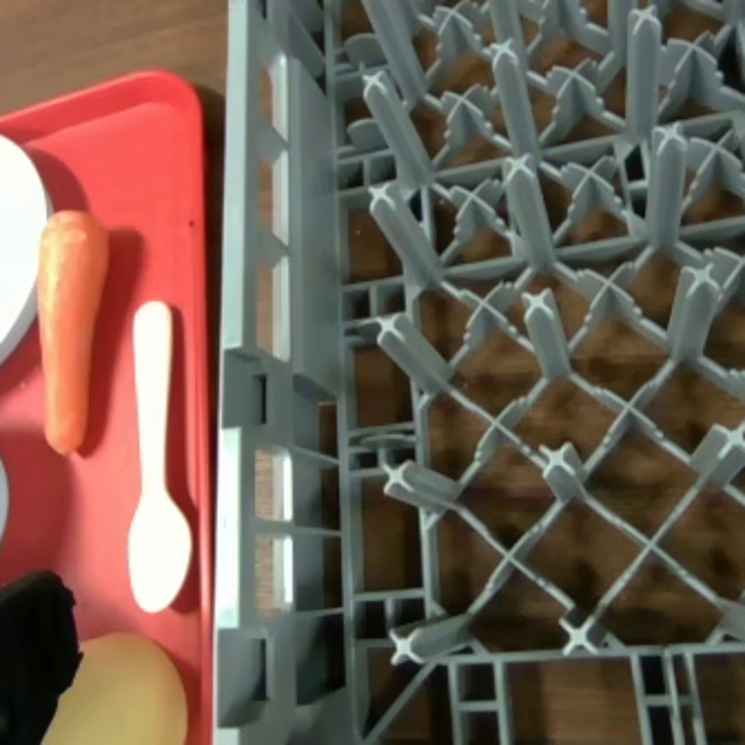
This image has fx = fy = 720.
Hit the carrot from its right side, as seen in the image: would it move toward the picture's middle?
no

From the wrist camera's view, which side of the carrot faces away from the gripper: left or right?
left

